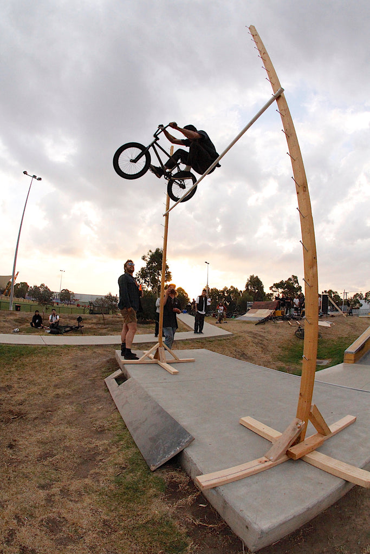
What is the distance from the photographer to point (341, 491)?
2088 millimetres

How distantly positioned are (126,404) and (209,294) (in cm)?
5940

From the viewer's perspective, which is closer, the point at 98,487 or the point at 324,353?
the point at 98,487

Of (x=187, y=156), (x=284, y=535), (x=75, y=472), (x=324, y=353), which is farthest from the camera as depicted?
(x=324, y=353)

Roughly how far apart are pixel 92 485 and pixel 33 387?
3.15 meters

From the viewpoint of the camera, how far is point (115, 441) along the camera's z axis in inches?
124

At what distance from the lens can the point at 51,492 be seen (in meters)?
2.32

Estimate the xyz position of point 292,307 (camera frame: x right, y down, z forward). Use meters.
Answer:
(8.52, 2.38, 22.88)

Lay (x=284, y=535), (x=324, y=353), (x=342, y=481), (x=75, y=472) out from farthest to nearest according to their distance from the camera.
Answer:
(x=324, y=353) → (x=75, y=472) → (x=342, y=481) → (x=284, y=535)

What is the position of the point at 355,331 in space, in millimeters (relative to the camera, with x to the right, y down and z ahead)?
(8316, 2680, 14102)

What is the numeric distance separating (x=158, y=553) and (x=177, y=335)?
31.3 ft

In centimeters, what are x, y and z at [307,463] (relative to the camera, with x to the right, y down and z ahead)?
(102, 155, 240)

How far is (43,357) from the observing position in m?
6.56

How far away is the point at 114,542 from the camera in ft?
5.86

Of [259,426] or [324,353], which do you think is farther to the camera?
[324,353]

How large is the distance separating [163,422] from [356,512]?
5.73 feet

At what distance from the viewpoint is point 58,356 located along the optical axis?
22.4 feet

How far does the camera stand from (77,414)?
13.1 ft

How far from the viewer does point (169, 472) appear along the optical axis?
2.55 m

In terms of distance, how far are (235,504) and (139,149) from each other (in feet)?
18.7

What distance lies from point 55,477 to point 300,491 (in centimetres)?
203

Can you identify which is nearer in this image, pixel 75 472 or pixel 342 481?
pixel 342 481

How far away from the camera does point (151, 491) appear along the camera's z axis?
2299mm
